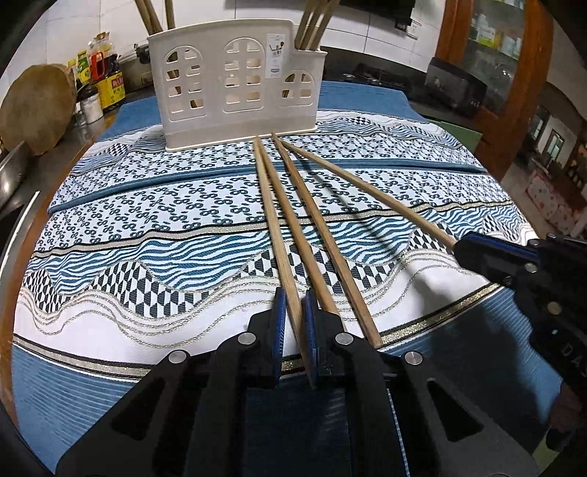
lens-to-point (259, 49) distance (centimeters) = 16
farther of the cloth near (110, 235) and point (451, 126) = point (451, 126)
point (358, 370)-point (333, 222) closer to camera = point (358, 370)
depth at point (404, 112) (centimeters) = 40
lens-to-point (207, 196) distance (centimeters) = 18
est. distance the cloth near (110, 235) to point (383, 228) (centimeters) = 23
3D distance between point (404, 112) and point (358, 370) (centimeters) = 51
